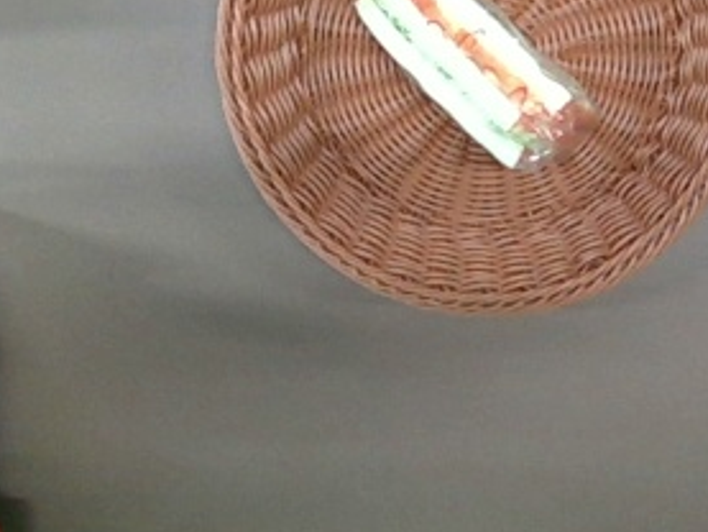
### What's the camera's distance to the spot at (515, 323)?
0.632 m

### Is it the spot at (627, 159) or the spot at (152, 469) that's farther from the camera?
the spot at (152, 469)

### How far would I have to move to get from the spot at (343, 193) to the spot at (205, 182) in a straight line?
0.090 m

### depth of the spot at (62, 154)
0.626 m

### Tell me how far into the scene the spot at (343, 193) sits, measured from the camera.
0.593 m

